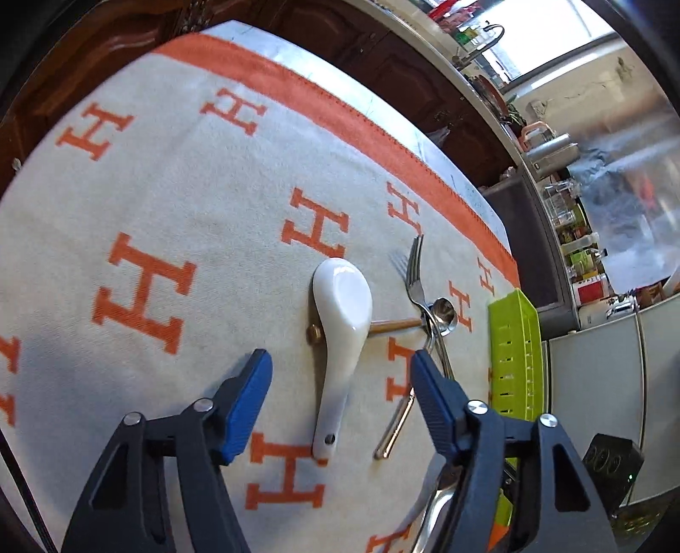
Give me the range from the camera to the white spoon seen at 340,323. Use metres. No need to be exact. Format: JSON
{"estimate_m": 0.14}
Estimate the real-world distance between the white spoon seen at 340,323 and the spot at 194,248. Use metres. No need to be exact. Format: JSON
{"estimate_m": 0.09}
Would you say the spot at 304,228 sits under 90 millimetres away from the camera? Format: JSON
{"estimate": false}
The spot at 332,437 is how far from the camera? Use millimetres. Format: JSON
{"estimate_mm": 127}
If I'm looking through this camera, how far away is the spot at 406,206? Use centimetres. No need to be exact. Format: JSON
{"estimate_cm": 24}
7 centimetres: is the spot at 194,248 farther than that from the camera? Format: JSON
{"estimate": true}
